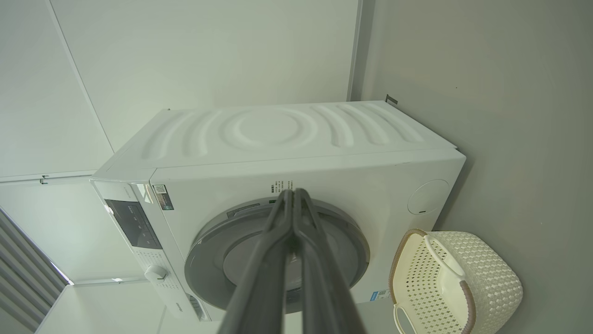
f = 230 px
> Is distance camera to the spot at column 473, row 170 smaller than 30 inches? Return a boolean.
true
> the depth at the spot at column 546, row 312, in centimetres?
The depth is 36.1 centimetres.
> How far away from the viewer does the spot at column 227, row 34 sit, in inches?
It's roughly 31.0 inches from the lens.
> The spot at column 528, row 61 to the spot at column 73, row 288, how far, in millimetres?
The distance is about 1988 millimetres.
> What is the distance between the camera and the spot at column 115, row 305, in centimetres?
117.5 centimetres or so.
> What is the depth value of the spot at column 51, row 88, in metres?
Close to 0.744 metres.
